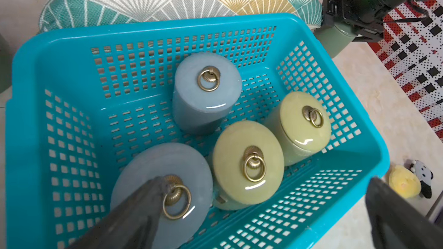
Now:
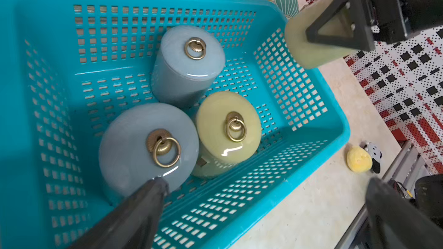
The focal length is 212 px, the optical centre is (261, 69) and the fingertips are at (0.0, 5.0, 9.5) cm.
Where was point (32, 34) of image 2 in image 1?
[53, 82]
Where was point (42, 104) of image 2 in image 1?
[61, 151]
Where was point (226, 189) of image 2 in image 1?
[256, 219]
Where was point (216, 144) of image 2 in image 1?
[233, 185]
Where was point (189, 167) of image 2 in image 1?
[205, 209]
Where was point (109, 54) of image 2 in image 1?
[131, 87]
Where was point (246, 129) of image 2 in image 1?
[265, 165]
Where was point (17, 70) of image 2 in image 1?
[35, 123]
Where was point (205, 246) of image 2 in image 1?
out of view
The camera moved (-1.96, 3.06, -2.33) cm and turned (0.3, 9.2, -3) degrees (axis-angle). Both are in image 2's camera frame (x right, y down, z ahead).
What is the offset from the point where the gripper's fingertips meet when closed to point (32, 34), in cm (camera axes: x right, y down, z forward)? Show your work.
In image 1: (53, 82)
Lens distortion: small
Without the rotation = (53, 82) rotated by (-0.3, -9.2, 3) degrees = (-28, 72)
Disparity in x = -28 - 32 = -60 px
Pixels from centre = -28 - 261 = -289 px
Depth = (focal length * move right - pixels from centre * move ahead) / disparity = (212 * (-1.96) - (-289) * (-2.33)) / (-60) = (-415.52 - 673.37) / (-60) = -1088.89 / (-60) = 18.1 cm
Right of the camera: about -19.7 cm
Down from the camera: about -2.8 cm
Offset = (right, down, depth) - fingertips = (-19.7, -2.8, 18.1) - (0.0, 5.0, 9.5) = (-19.7, -7.8, 8.6) cm
Would the fingertips close on that exact spot? no
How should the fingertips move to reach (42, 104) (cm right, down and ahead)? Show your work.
In image 1: (61, 151)
Lens distortion: small
Without the rotation = (61, 151) rotated by (-0.3, -9.2, 3) degrees = (-22, 155)
Disparity in x = -22 - 42 = -64 px
Pixels from centre = -22 - 261 = -283 px
Depth = (focal length * move right - pixels from centre * move ahead) / disparity = (212 * (-1.96) - (-283) * (-2.33)) / (-64) = (-415.52 - 659.39) / (-64) = -1074.91 / (-64) = 16.8 cm
Right of the camera: about -17.4 cm
Down from the camera: about 2.6 cm
Offset = (right, down, depth) - fingertips = (-17.4, 2.6, 16.8) - (0.0, 5.0, 9.5) = (-17.4, -2.4, 7.3) cm
Would the fingertips close on that exact spot? no
